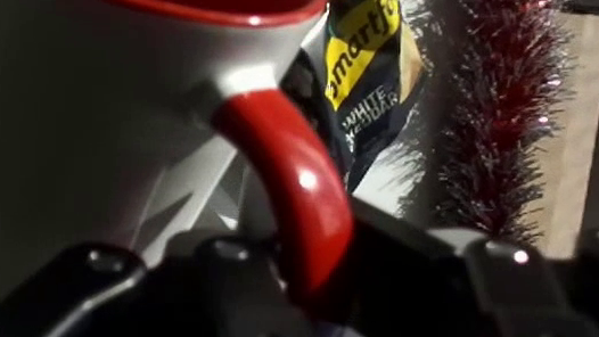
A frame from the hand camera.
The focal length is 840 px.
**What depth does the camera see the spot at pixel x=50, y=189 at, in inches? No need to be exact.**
Estimated at 5 in.

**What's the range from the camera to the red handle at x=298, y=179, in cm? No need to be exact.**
About 13 cm from the camera.

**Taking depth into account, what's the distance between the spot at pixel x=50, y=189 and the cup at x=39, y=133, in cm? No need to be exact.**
Straight line: 1 cm.

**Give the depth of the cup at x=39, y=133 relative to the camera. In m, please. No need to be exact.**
The depth is 0.13 m.

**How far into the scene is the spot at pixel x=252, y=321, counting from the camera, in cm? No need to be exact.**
Close to 10 cm.

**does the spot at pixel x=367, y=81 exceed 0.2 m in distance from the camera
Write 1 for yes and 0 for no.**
1

